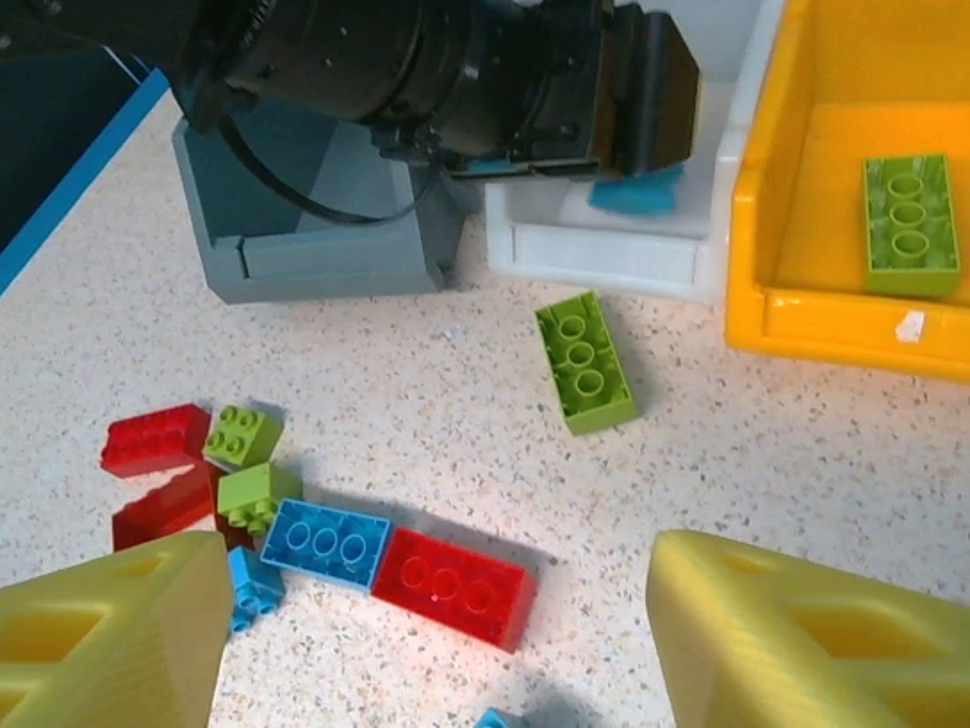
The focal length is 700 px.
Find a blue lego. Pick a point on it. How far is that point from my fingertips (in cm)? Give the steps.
Where the fingertips would meet: pixel (437, 566), depth ≈ 9.3 cm
Blue lego: pixel (323, 541), depth ≈ 33.2 cm
Ahead = object depth − fingertip depth = 33.2 − 9.3 = 23.9 cm
Right of the fingertips ≈ -5.1 cm
Down from the fingertips ≈ 7.7 cm
Straight-line distance = √(ahead² + right² + down²) = √(23.9² + (-5.1)² + 7.7²) = 25.6 cm
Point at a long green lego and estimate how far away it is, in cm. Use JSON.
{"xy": [596, 398], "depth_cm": 31.5}
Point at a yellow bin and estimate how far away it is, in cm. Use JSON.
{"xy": [881, 66], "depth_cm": 33.8}
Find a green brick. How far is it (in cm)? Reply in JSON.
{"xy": [913, 245], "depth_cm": 29.3}
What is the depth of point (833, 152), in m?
0.353
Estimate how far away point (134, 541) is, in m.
0.376
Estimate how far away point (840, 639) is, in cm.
7.1
